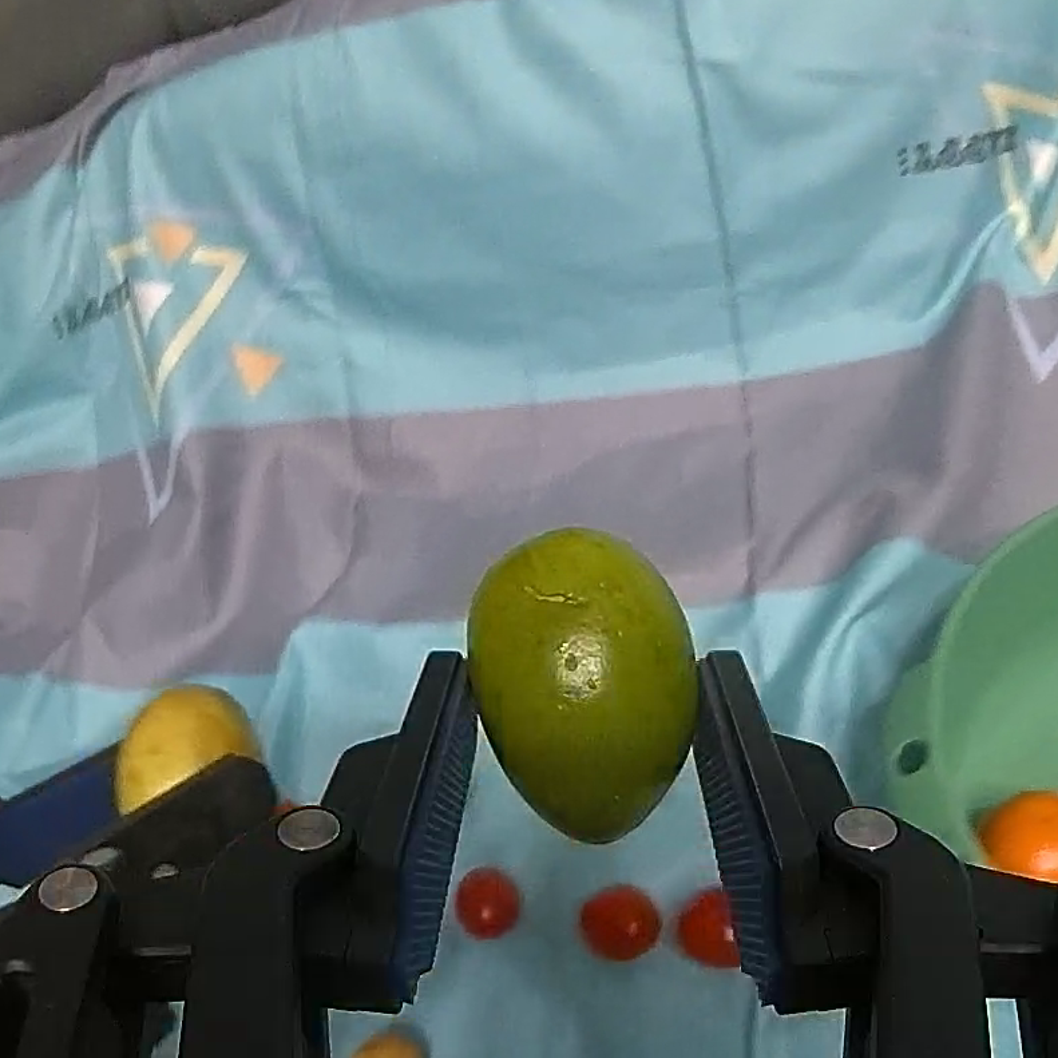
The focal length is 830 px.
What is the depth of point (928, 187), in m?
0.438
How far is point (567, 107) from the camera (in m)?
0.435
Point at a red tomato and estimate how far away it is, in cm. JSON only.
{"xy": [623, 923], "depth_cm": 25.5}
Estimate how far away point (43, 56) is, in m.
0.592
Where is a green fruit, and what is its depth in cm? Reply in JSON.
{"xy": [578, 645], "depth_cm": 10.3}
